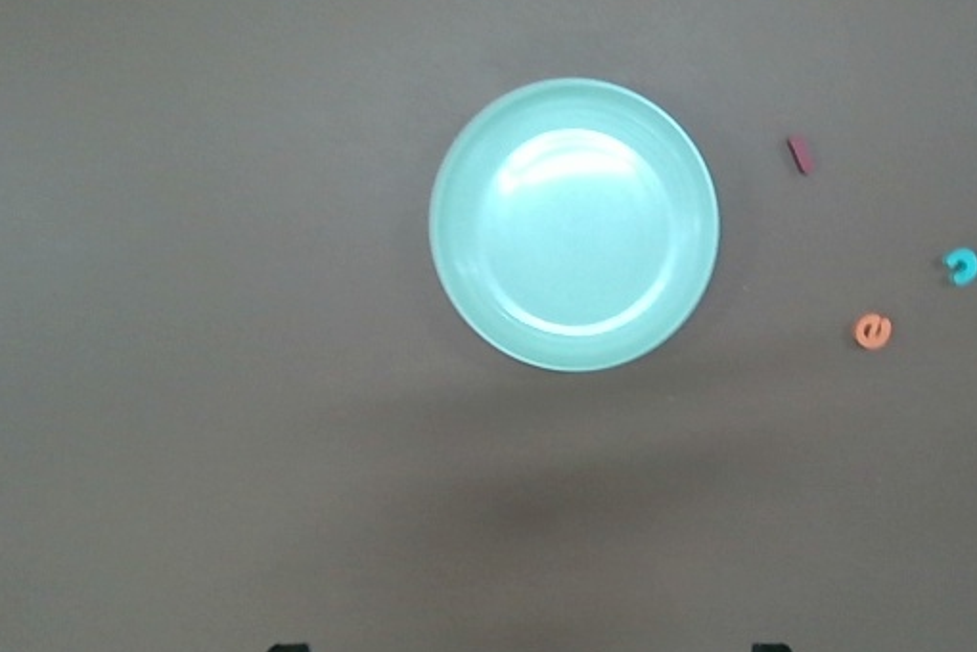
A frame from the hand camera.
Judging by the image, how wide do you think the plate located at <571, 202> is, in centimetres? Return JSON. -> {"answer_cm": 19.7}
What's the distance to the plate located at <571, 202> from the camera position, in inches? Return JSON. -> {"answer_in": 20.6}
